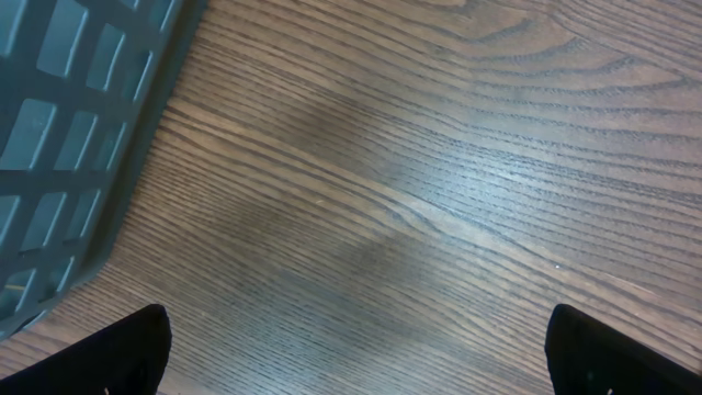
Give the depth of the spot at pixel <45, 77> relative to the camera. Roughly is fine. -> 12 cm.
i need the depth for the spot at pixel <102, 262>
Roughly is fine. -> 21 cm.
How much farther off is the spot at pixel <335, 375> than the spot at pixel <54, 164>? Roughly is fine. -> 8 cm.
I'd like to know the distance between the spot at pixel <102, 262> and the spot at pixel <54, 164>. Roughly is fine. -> 10 cm.
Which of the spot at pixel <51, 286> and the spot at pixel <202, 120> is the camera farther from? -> The spot at pixel <202, 120>.
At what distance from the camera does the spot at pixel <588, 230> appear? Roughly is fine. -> 21 cm.
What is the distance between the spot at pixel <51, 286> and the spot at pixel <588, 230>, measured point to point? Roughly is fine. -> 28 cm.
